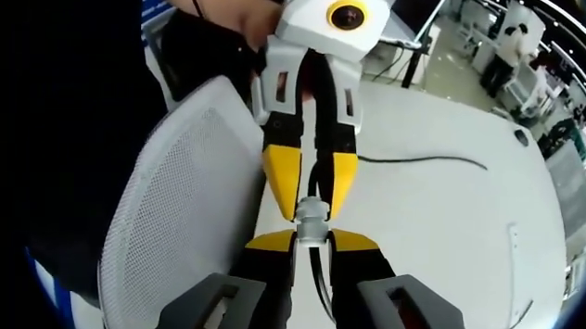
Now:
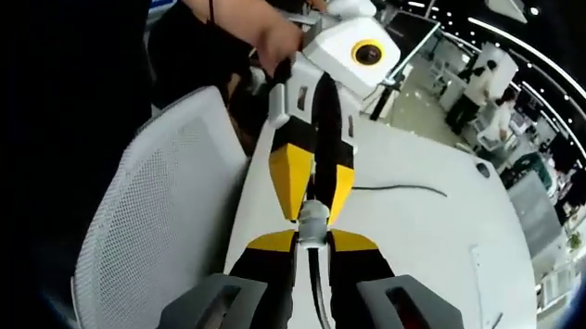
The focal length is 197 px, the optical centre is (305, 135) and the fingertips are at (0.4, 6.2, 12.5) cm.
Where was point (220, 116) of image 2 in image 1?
[233, 103]
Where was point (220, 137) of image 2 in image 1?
[237, 124]
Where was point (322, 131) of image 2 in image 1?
[321, 110]
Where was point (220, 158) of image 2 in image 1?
[240, 145]
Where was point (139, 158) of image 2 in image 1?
[154, 160]
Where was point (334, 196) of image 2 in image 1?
[333, 190]
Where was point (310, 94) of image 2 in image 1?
[291, 79]
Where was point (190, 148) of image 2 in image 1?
[207, 141]
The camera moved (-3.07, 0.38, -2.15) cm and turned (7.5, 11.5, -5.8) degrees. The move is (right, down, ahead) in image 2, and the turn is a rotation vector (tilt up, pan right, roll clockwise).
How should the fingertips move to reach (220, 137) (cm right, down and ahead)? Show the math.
In image 1: (237, 124)
Lens distortion: too large to triangulate
Depth by eye ≈ 31.6 cm
Right of the camera ≈ -14.6 cm
Down from the camera ≈ 0.3 cm
From the fingertips = (right, down, depth) − fingertips = (-14.6, 0.3, 31.6) − (0.4, 6.2, 12.5) = (-15.0, -5.9, 19.1) cm
Between the fingers? no
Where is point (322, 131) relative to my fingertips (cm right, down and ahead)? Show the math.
In image 1: (321, 110)
Lens distortion: small
With the camera's turn undone = (321, 110) rotated by (-7.5, -11.5, 5.8) degrees = (282, 136)
Shift in x = 282 − 322 = -40 px
Pixels from centre = 282 − 305 = -23 px
Depth = (focal length × move right − pixels from centre × move ahead) ÷ shift = (197 × (-3.07) − (-23) × (-2.15)) ÷ (-40) = (-604.79 − 49.45) ÷ (-40) = -654.24 ÷ (-40) = 16.4 cm
Right of the camera = (x − centre x) × depth ÷ focal length = (322 − 305) × 16.4 ÷ 197 = 1.4 cm
Down from the camera = (y − centre y) × depth ÷ focal length = (131 − 135) × 16.4 ÷ 197 = -0.3 cm
From the fingertips = (right, down, depth) − fingertips = (1.4, -0.3, 16.4) − (0.4, 6.2, 12.5) = (1.0, -6.5, 3.9) cm
Between the fingers? no
